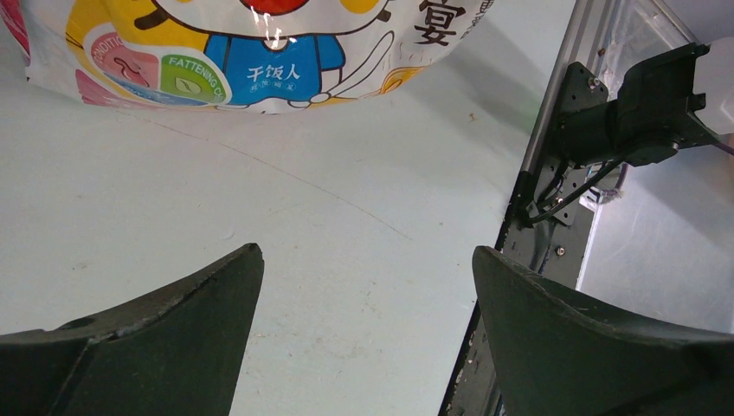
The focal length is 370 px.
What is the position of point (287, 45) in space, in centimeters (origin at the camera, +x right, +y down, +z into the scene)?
(-3.9, -7.7, 17.4)

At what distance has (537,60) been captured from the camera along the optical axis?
44.5 cm

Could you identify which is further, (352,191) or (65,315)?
(352,191)

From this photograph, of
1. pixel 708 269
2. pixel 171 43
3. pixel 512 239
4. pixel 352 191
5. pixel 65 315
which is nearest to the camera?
pixel 171 43

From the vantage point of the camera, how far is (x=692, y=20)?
1.877 feet

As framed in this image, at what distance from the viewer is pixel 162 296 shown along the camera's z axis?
93mm

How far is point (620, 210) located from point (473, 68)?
277 millimetres

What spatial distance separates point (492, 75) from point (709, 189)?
44.7 cm

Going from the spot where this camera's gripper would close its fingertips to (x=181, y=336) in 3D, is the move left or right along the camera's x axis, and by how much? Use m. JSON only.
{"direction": "left", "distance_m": 0.042}

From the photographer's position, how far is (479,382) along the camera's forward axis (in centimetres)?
36.9

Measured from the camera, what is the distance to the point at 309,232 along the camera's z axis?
31.4 centimetres

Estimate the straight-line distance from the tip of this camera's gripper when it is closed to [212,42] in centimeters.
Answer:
10.8

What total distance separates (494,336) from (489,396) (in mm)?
299

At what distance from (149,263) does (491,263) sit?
0.794 ft

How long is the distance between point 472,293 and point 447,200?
9.7 centimetres

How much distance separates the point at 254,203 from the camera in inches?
11.71

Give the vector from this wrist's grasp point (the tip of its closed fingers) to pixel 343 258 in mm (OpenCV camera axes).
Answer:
(-21, 25, 175)

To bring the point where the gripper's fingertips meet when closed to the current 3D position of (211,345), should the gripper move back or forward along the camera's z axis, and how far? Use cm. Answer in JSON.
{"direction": "back", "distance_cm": 4.6}

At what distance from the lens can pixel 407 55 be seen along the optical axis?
0.218 metres

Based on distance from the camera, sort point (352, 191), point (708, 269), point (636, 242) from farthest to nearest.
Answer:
1. point (708, 269)
2. point (636, 242)
3. point (352, 191)

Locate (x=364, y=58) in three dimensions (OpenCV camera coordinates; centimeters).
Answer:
(-0.3, -8.1, 20.0)

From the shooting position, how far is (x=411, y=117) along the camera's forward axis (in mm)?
365

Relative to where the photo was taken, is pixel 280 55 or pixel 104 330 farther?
pixel 280 55

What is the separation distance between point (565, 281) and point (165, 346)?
0.441 metres

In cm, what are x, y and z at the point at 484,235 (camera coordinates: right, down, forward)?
(12.0, 2.7, 39.0)

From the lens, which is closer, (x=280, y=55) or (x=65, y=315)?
(x=280, y=55)

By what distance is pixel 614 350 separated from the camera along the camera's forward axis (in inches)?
2.48
